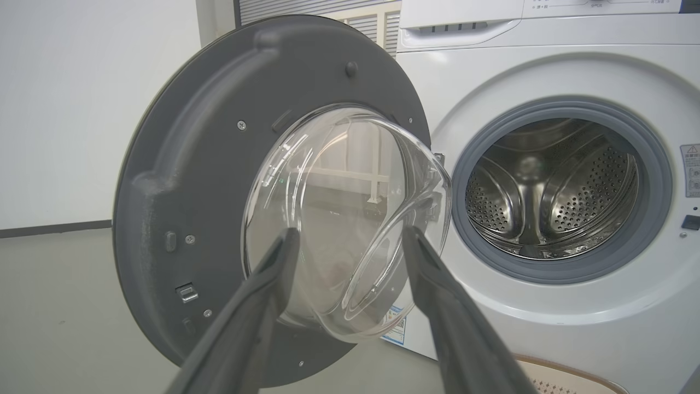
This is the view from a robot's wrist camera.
How far away from the viewer does the point at (443,60) sit? Round it. Say it as you would aloud. forty-seven centimetres
Work out how far the point at (377,375) is from the camera's viewpoint. Round it. Say it as you would aloud. sixty-four centimetres
Tell me by how much the point at (570,96) is farther from the camera than the point at (215,185). Round it. Say it as you would aloud. nineteen centimetres
